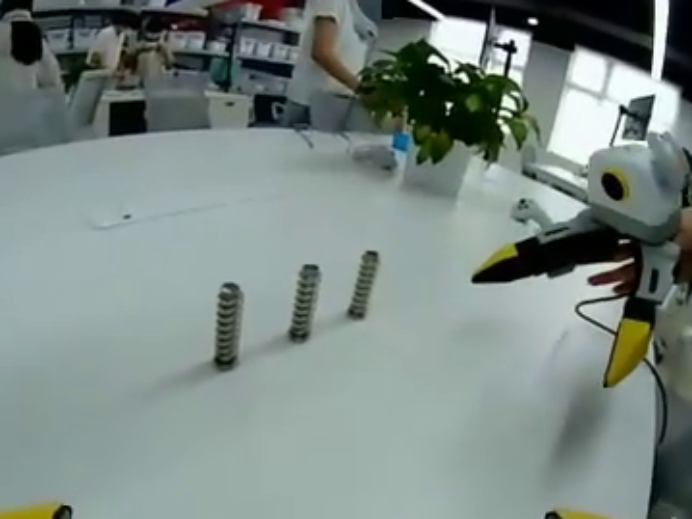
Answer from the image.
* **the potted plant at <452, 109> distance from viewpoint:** 78.5 centimeters.
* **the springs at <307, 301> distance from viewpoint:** 27.9 centimeters.
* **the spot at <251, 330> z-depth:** 29.2 centimeters.
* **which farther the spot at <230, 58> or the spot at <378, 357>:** The spot at <230, 58>.
